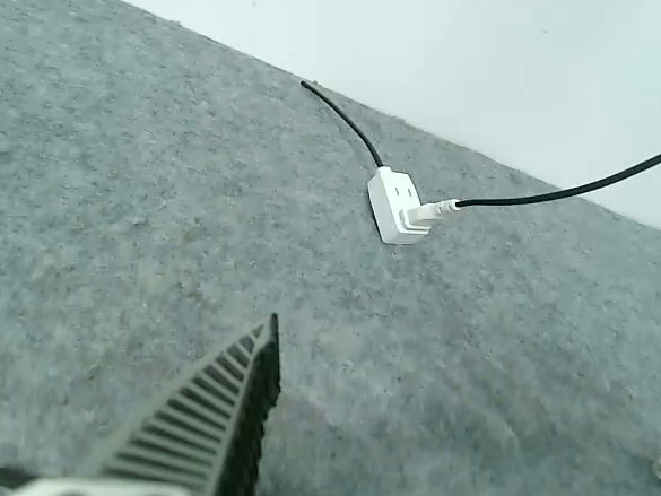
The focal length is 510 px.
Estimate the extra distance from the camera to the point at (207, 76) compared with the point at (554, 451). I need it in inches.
3 inches.
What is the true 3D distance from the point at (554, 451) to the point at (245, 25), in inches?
15 inches.
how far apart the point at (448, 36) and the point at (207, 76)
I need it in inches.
8 inches.
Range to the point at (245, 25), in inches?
16 inches.
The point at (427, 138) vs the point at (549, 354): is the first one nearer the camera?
No.
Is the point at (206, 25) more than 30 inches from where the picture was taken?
No.
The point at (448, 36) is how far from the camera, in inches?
17 inches.
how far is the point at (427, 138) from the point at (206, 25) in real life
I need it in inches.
9 inches.
